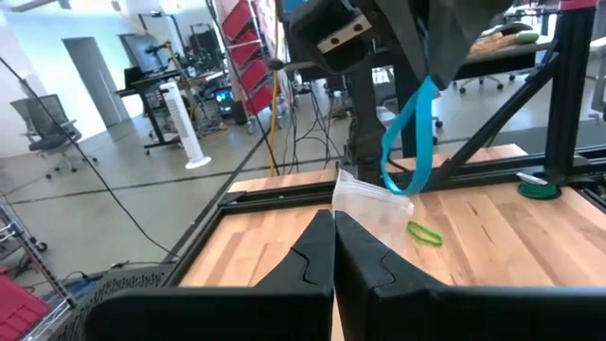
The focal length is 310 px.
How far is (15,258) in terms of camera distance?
92.14 inches

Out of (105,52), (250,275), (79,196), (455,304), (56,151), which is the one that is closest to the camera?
(455,304)

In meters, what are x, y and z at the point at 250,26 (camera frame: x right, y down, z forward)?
(-0.632, -1.692, 3.502)

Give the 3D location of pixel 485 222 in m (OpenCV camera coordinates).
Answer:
(0.313, 0.085, 0.531)

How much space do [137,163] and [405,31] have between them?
4675 millimetres

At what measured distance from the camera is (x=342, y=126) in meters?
3.624

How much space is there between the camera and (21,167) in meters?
4.654

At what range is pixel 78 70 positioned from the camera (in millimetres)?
4807

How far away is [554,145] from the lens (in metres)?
0.572

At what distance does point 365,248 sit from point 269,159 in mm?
3147

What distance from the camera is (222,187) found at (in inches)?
111.50

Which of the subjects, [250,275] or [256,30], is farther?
[256,30]

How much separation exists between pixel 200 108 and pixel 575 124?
4870mm

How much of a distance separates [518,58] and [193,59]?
15.181 ft

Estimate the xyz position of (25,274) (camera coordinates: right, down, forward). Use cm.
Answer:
(-199.9, 71.7, 216.4)

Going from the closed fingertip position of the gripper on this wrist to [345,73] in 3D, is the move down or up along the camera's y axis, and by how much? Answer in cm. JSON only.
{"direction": "up", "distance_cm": 10.1}

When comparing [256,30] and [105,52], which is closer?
[256,30]

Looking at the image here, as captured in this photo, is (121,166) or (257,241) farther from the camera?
(121,166)

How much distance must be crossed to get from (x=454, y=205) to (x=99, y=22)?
243.19 inches

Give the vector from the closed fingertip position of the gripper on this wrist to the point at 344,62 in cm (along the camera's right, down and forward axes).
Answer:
(2.1, -10.8, 13.7)

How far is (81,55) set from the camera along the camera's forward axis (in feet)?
15.868

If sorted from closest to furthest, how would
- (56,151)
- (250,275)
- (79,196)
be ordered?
(250,275)
(79,196)
(56,151)

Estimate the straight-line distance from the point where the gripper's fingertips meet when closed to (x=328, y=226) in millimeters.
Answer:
21

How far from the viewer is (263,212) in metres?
0.730

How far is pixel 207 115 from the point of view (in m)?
4.899

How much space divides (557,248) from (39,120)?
5899 mm

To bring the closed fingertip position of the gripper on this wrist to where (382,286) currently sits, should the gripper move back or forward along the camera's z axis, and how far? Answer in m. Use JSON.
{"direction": "back", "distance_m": 0.051}
